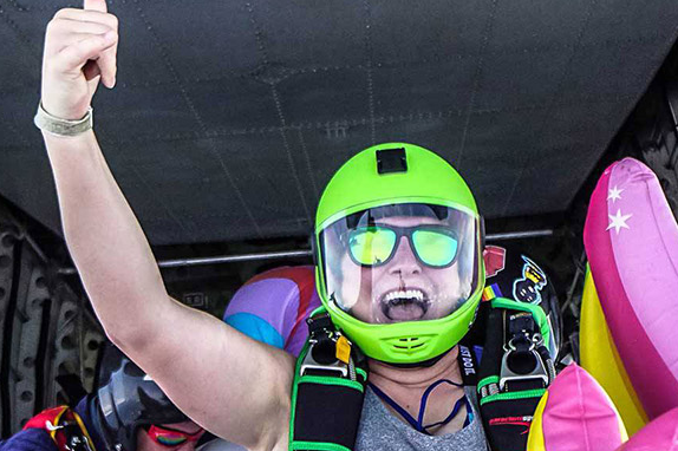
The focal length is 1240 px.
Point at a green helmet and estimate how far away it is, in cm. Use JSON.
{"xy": [398, 253], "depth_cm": 164.7}
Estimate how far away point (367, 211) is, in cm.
163.2
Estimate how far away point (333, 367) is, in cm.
162.8
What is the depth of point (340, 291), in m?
1.644
